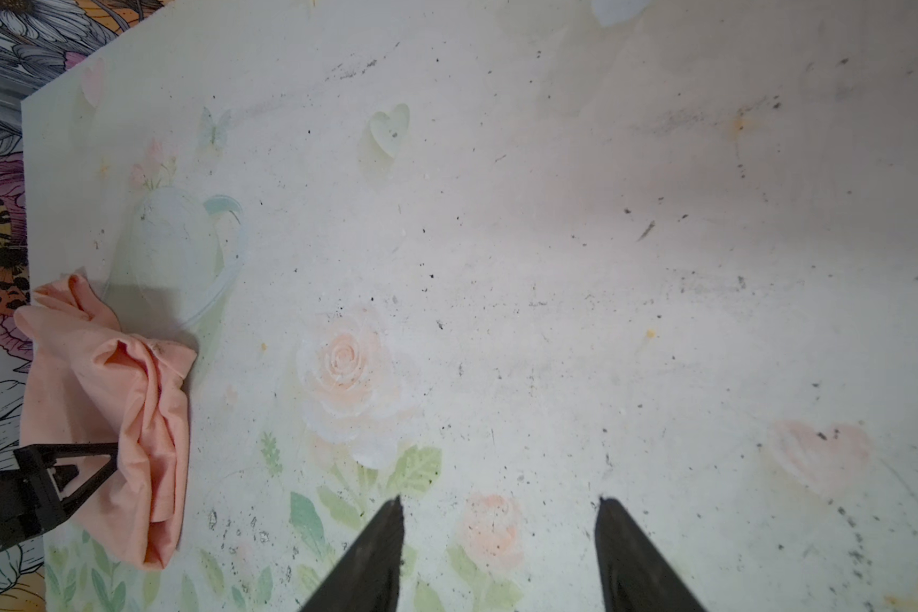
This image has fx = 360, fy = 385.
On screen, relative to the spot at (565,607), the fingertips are higher.
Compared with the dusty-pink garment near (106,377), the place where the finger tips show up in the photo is lower.
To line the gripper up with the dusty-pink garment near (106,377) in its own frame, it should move 14.4 inches to the left and 4.4 inches down.
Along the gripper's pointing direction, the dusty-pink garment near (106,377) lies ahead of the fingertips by 8.5 inches.
